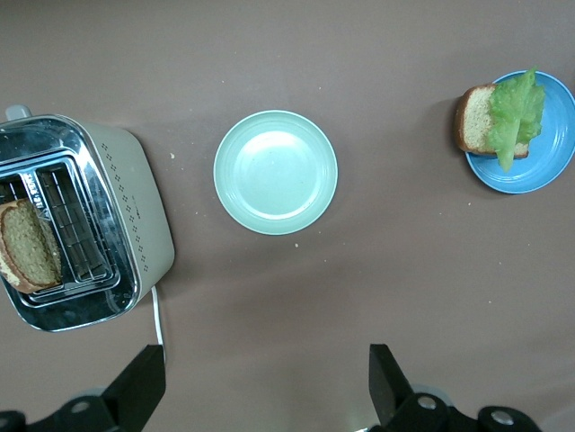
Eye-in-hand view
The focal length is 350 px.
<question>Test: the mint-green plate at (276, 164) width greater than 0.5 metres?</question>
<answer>No.</answer>
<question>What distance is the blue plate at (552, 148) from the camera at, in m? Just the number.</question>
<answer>0.591</answer>
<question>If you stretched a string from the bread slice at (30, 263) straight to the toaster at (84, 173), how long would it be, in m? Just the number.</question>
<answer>0.117</answer>
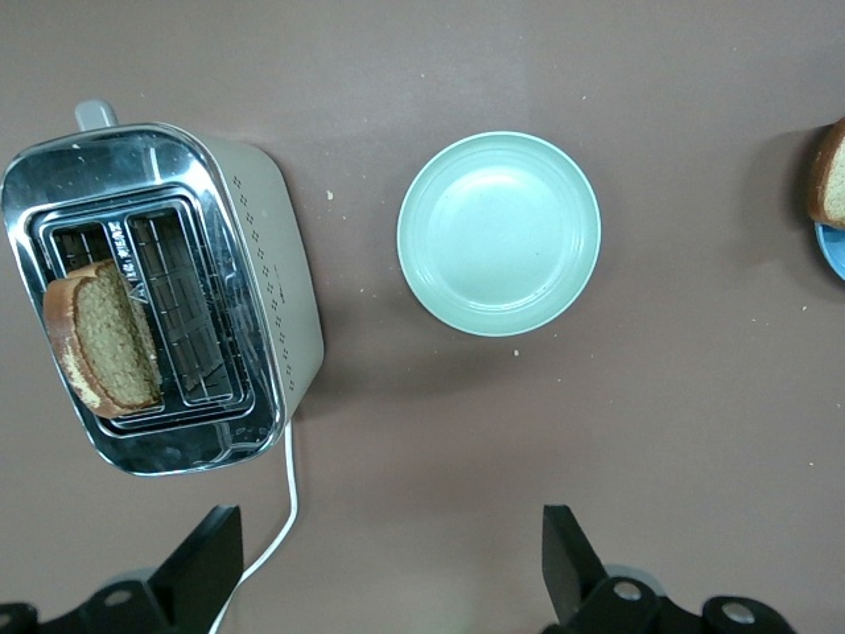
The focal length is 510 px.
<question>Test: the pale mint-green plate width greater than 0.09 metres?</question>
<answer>Yes.</answer>
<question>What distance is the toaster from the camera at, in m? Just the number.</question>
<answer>0.337</answer>
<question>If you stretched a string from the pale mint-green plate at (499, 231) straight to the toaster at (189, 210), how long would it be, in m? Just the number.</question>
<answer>0.293</answer>
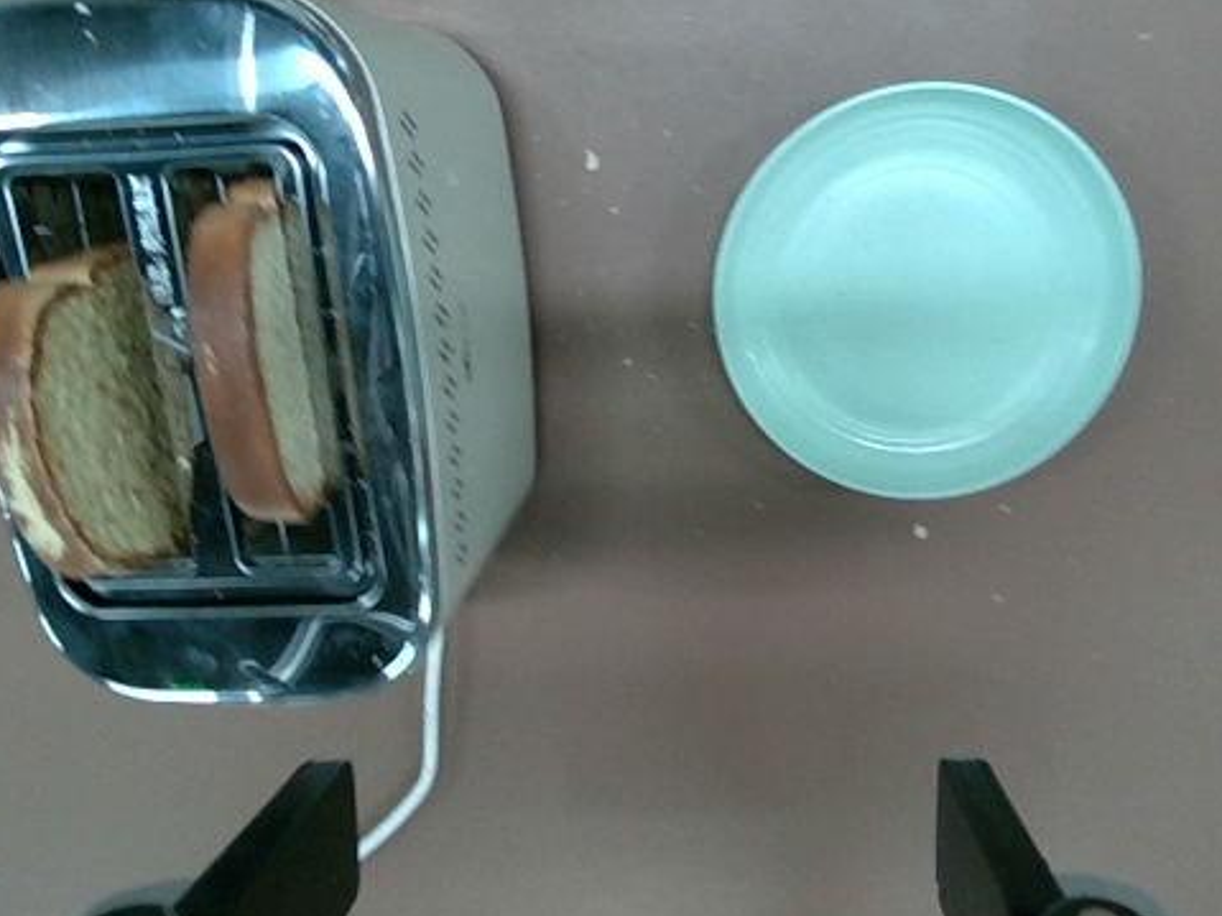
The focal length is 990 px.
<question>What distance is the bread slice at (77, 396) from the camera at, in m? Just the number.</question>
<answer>0.309</answer>
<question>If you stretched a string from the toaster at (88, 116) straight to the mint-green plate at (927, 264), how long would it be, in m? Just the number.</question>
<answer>0.348</answer>
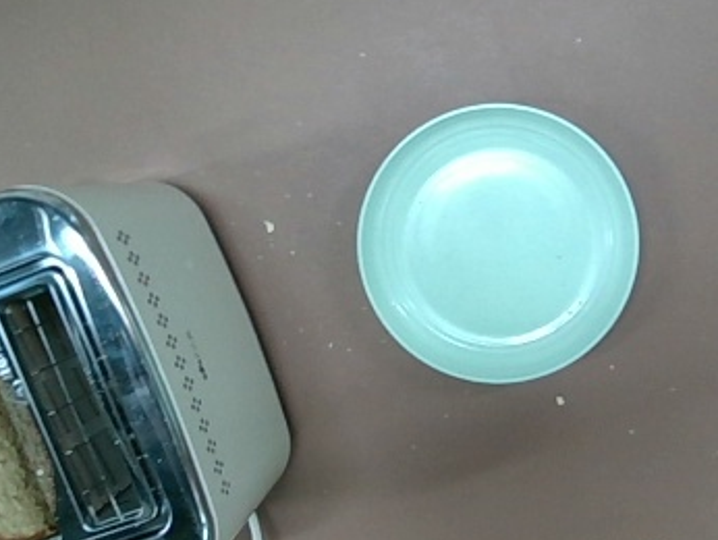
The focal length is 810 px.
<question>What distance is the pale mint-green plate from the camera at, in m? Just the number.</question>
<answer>0.589</answer>
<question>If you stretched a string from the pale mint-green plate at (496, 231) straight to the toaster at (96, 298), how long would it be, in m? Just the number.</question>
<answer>0.277</answer>
